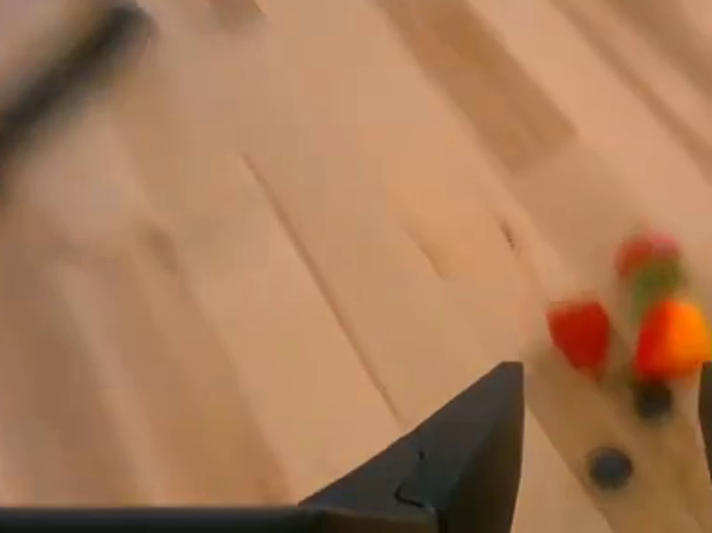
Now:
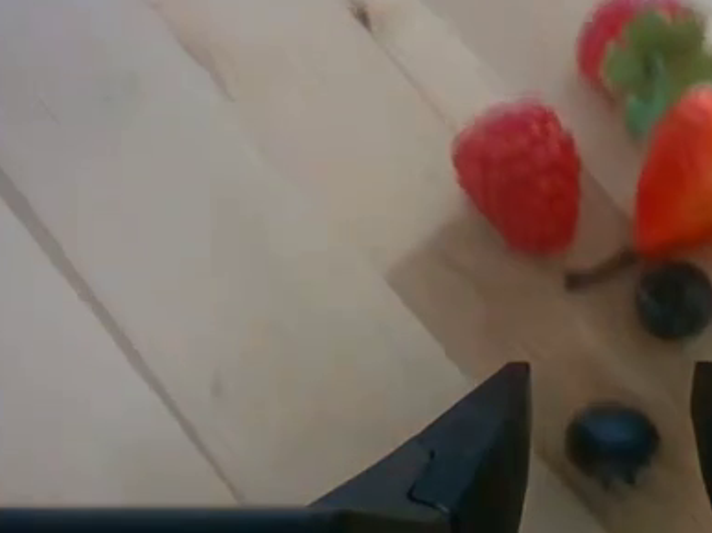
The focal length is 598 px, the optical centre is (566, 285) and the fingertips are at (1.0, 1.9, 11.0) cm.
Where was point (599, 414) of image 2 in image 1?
[605, 453]
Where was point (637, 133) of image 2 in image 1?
[642, 312]
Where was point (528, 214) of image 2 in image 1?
[582, 352]
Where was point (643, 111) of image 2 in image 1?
[645, 300]
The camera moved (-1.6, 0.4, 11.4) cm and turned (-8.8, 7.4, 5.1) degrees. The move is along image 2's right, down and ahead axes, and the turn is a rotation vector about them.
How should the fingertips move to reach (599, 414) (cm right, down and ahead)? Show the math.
Same point in image 1: (605, 453)
Lens distortion: small
With the camera's turn undone = (605, 453) rotated by (8.8, -7.4, -5.1) degrees = (538, 357)
Shift in x = 538 - 599 = -61 px
Pixels from centre = 538 - 566 = -28 px
Depth = (focal length × move right - pixels from centre × move ahead) / shift = (598 × (-1.6) - (-28) × 11.4) / (-61) = (-956.8 - (-319.2)) / (-61) = -637.6 / (-61) = 10.5 cm
Right of the camera = (x - centre x) × depth / focal length = (599 - 566) × 10.5 / 598 = 0.6 cm
Down from the camera = (y - centre y) × depth / focal length = (414 - 285) × 10.5 / 598 = 2.3 cm
Offset = (right, down, depth) - fingertips = (0.6, 2.3, 10.5) - (1.0, 1.9, 11.0) = (-0.4, 0.4, -0.5) cm
Would closing now pinch that exact spot? yes
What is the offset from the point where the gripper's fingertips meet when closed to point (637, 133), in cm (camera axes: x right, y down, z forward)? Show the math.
Same point in image 1: (642, 312)
Lens distortion: small
With the camera's turn undone = (642, 312) rotated by (8.8, -7.4, -5.1) degrees = (563, 217)
Shift in y = 217 - 133 = 84 px
Pixels from centre = 217 - 285 = -68 px
Depth = (focal length × move down - pixels from centre × move ahead) / shift = (598 × 0.4 - (-68) × 11.4) / 84 = (239.2 - (-775.2)) / 84 = 1014.4 / 84 = 12.1 cm
Right of the camera = (x - centre x) × depth / focal length = (637 - 566) × 12.1 / 598 = 1.4 cm
Down from the camera = (y - centre y) × depth / focal length = (133 - 285) × 12.1 / 598 = -3.1 cm
Offset = (right, down, depth) - fingertips = (1.4, -3.1, 12.1) - (1.0, 1.9, 11.0) = (0.4, -5.0, 1.1) cm
Would closing now pinch that exact spot? no
